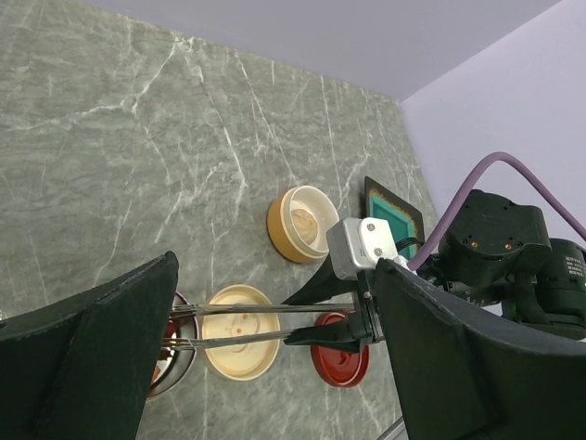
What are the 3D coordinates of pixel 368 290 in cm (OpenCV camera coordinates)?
(6.0, 5.6, 28.9)

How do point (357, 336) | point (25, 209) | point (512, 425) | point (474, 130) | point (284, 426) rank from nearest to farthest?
point (512, 425), point (357, 336), point (25, 209), point (284, 426), point (474, 130)

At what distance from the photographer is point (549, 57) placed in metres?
0.835

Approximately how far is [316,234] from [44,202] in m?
0.365

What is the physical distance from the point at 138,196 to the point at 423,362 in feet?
1.367

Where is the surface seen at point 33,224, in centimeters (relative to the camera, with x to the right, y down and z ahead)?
(-26.0, 0.4, 35.9)

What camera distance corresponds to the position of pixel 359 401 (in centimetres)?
57.3

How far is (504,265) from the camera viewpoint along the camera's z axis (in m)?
0.265

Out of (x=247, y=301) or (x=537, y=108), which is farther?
(x=537, y=108)

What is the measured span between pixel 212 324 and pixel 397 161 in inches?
26.51

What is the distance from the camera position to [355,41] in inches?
29.56

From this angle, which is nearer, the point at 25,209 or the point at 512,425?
the point at 512,425

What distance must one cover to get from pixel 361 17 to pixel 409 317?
71.6 centimetres

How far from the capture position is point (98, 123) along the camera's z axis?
1.435 feet

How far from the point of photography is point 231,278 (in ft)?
1.612

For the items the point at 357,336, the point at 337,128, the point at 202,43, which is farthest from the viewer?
the point at 337,128

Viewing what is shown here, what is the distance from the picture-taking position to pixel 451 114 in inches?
39.32

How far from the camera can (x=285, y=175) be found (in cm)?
63.1

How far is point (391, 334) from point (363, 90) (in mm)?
905

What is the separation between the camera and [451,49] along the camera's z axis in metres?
0.888

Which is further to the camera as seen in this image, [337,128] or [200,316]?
[337,128]

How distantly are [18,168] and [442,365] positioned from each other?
43.2 centimetres

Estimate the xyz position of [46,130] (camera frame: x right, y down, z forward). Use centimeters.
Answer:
(-27.2, -9.9, 39.5)
